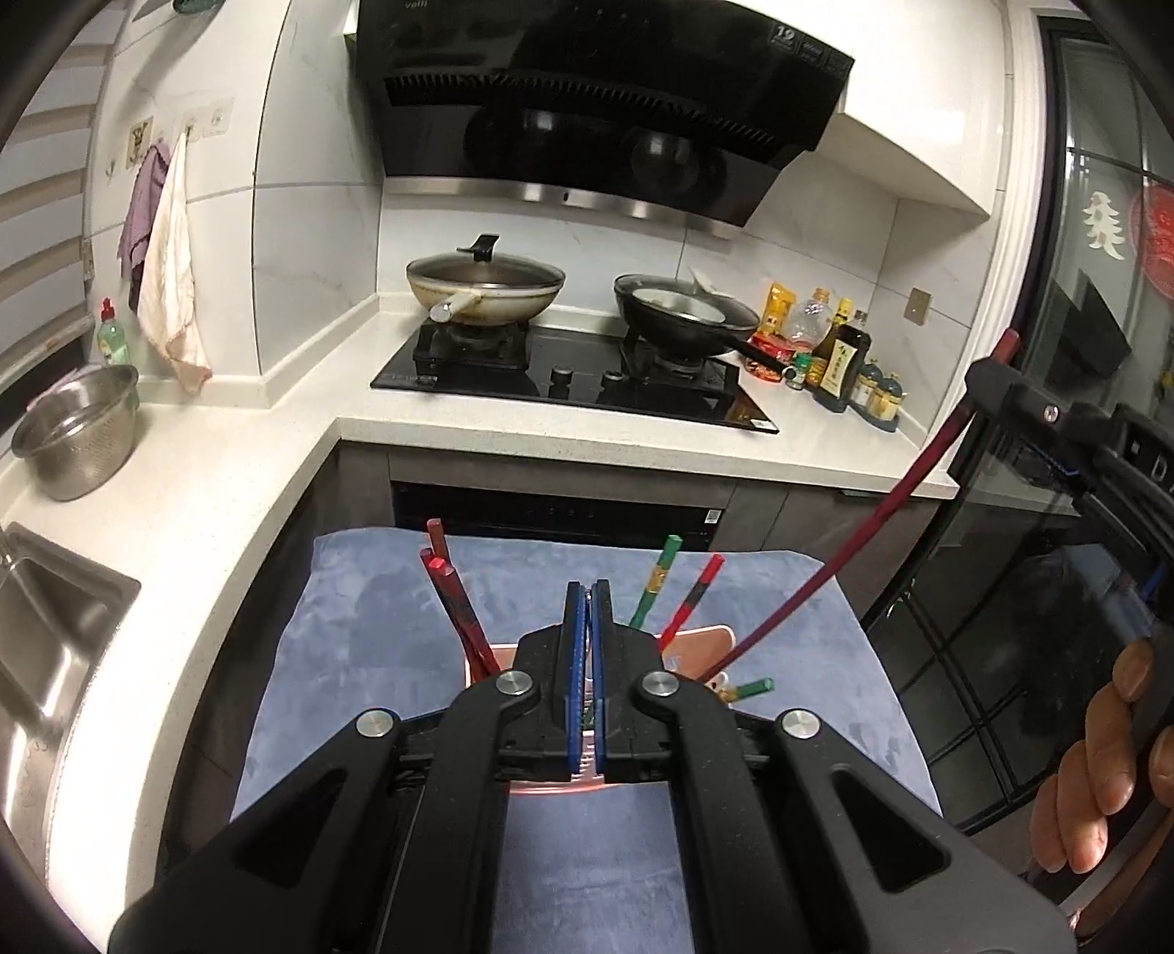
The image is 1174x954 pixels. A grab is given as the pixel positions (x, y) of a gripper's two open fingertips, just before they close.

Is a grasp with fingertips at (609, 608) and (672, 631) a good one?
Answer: No

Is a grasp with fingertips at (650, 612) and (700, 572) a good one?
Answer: No

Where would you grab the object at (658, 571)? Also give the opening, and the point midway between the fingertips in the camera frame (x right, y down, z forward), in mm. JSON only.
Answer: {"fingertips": [[617, 566], [694, 599]], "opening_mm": 54, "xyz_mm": [42, 67, 277]}

